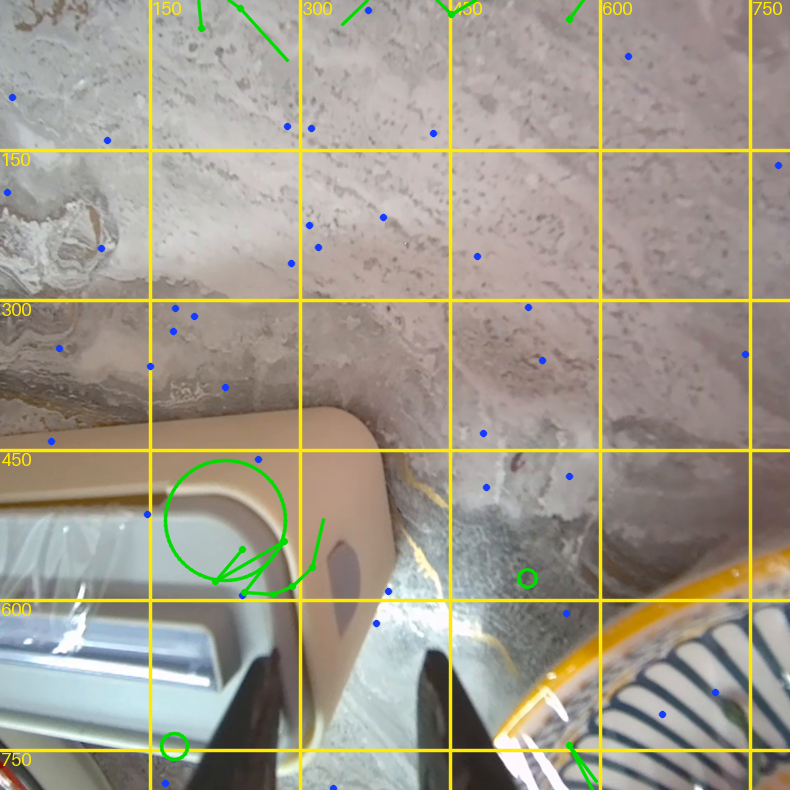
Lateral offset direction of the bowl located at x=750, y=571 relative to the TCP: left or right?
The answer is right.
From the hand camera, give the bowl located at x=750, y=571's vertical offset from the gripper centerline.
Go 21 mm up.
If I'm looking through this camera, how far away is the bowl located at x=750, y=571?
The camera is 89 mm from the bowl located at x=750, y=571.
